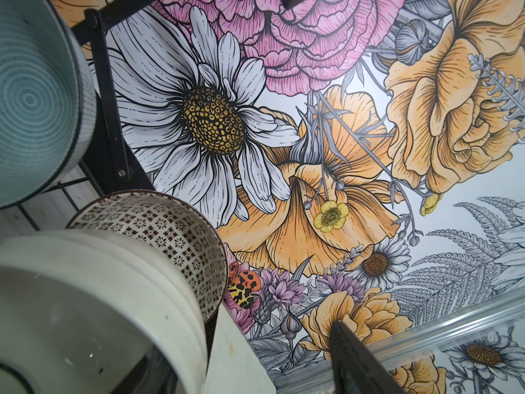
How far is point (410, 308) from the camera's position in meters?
0.484

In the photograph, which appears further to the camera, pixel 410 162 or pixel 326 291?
pixel 326 291

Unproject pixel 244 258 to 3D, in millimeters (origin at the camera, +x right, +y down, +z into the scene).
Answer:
(-35, 111, 420)

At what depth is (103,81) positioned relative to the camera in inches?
6.88

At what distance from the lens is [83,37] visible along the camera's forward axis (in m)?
0.168

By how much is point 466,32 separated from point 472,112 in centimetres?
11.1

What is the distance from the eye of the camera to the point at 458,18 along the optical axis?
0.335 meters

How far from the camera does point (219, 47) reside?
32.1 cm

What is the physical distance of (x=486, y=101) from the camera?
0.371 metres

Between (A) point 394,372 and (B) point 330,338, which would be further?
(A) point 394,372

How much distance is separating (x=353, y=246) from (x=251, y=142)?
0.267m

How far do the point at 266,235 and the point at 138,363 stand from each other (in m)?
0.346

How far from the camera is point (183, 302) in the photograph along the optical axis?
9.1 cm

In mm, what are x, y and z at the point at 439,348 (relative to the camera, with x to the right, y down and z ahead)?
(386, 308, 471)

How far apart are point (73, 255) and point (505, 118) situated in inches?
22.57

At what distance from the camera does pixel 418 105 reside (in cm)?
36.5

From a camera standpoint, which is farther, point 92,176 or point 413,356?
point 413,356
